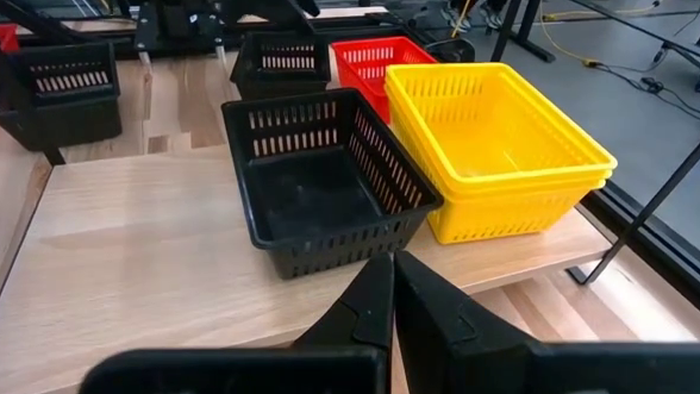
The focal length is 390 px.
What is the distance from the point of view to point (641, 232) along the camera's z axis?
334 mm

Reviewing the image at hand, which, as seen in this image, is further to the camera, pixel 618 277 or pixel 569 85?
pixel 569 85

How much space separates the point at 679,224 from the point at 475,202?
78.07 inches

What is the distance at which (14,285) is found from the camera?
0.781ft

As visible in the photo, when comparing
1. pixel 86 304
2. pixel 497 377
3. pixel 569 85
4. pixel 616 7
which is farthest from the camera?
pixel 616 7

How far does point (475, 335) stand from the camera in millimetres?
61

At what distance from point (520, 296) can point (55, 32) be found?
65.7cm

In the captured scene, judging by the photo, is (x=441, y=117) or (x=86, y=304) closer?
(x=86, y=304)

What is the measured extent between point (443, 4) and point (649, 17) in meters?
2.085

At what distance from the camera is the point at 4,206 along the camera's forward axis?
344 mm

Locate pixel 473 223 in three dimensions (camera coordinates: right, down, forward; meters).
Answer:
(0.082, 0.017, 0.255)

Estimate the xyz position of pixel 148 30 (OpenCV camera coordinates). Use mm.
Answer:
(-307, -253, 595)

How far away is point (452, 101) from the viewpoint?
0.361 metres

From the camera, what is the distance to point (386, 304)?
73mm

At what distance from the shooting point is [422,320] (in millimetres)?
73

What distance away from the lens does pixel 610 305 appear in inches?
11.78

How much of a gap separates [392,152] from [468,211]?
0.070 metres

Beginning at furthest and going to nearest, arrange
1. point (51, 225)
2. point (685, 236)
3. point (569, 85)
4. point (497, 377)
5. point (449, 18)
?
point (449, 18)
point (569, 85)
point (685, 236)
point (51, 225)
point (497, 377)

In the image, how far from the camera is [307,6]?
470 mm

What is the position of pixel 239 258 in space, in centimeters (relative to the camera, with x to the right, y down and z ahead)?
(-7.4, 4.2, 26.5)

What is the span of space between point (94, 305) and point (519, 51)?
11.352ft

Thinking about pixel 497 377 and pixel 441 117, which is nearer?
pixel 497 377
